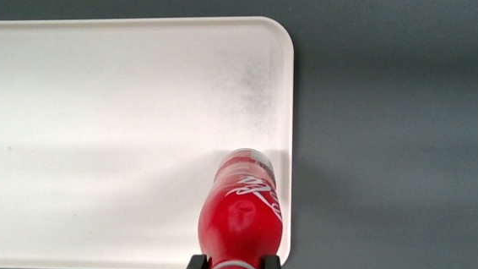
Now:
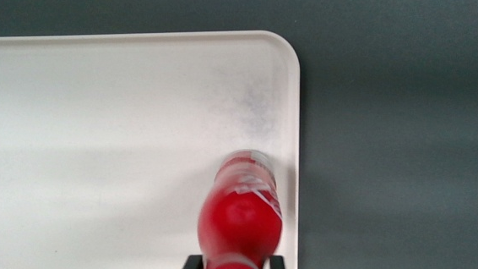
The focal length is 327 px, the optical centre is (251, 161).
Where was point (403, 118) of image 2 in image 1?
[385, 96]
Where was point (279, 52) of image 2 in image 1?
[275, 36]
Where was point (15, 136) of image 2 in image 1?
[37, 111]
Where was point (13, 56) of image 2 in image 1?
[35, 38]
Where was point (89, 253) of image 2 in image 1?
[103, 218]
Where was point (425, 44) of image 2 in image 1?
[405, 30]
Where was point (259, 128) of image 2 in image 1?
[257, 104]
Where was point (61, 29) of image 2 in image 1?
[79, 13]
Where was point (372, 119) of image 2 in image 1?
[358, 97]
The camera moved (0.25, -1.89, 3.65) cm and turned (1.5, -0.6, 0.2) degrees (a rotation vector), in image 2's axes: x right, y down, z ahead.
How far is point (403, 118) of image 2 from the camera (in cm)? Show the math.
Match in image 1: (385, 96)
Lens distortion: small
Without the rotation = (385, 96) rotated by (-1.5, 0.6, -0.2) degrees = (388, 104)
Parallax in x = 388 - 403 = -15 px
Pixels from centre = 388 - 251 = 137 px
Depth = (focal length * move right - pixels from centre * move ahead) / parallax = (327 * 0.25 - 137 * 3.65) / (-15) = (81.75 - 500.05) / (-15) = -418.3 / (-15) = 27.9 cm
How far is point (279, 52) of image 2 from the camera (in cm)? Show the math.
Match in image 1: (275, 36)
Lens distortion: small
Without the rotation = (275, 36) rotated by (-1.5, 0.6, -0.2) degrees = (278, 46)
Parallax in y = 46 - 52 = -6 px, too small to triangulate
Depth: about 28.2 cm
